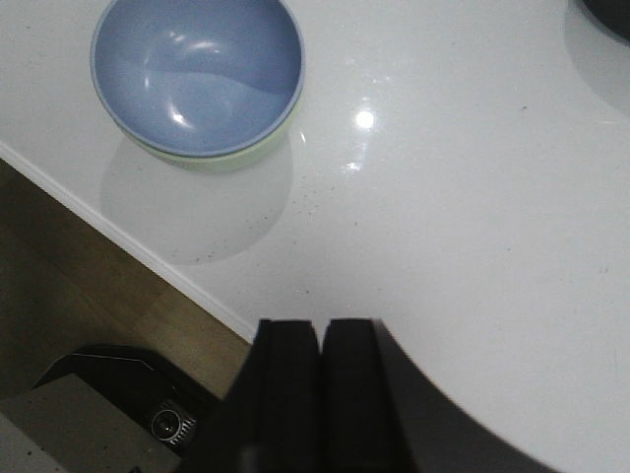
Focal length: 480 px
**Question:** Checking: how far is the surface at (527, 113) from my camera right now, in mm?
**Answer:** That's 367 mm.

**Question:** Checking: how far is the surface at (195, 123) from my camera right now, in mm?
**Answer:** That's 350 mm.

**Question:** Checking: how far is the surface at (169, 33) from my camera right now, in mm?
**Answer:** That's 340 mm.

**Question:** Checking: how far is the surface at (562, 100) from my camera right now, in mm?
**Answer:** That's 371 mm.

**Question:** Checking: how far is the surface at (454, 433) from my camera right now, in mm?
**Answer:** That's 74 mm.

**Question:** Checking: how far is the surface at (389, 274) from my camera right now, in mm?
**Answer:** That's 326 mm.

